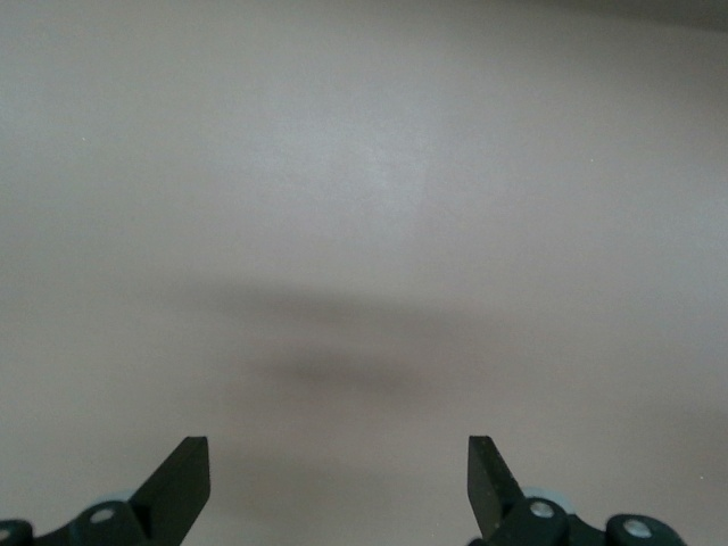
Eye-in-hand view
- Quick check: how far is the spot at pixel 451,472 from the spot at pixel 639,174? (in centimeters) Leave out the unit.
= 41.6
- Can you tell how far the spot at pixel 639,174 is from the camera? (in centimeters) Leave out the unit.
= 49.7
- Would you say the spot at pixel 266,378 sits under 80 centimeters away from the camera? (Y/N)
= Y
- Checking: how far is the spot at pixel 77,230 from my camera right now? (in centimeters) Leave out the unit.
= 49.3
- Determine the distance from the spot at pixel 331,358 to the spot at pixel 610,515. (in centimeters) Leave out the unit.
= 40.8
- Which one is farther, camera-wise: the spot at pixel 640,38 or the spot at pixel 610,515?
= spot at pixel 610,515
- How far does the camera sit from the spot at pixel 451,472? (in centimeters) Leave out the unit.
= 54.2
